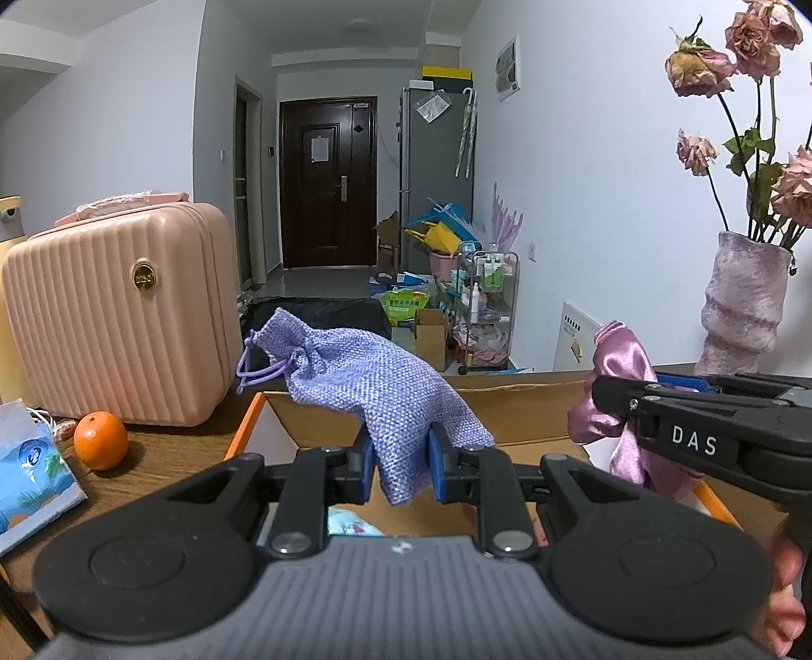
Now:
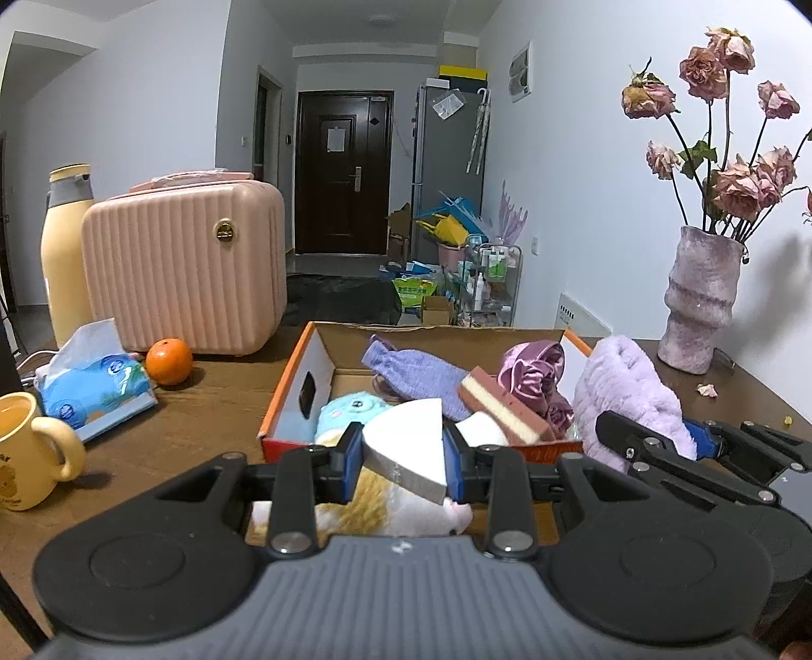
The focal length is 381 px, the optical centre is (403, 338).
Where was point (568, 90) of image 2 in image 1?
[561, 82]
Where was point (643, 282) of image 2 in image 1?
[658, 289]
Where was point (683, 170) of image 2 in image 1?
[730, 165]
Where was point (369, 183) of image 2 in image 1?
[355, 192]
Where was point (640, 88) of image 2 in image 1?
[693, 54]
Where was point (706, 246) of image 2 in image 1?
[753, 258]
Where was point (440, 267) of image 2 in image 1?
[432, 277]
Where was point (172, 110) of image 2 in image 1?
[147, 126]
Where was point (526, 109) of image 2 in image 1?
[515, 106]
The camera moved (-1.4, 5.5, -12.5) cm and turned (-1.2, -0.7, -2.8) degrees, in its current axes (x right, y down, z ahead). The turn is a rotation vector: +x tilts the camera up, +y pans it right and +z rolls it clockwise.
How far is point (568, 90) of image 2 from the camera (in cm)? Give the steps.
Match in image 1: (561, 82)
Lens distortion: too large to triangulate
Estimated depth ≈ 128.6 cm
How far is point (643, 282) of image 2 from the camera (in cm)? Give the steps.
Match in image 1: (658, 289)
Lens distortion: too large to triangulate
Estimated depth ≈ 96.3 cm
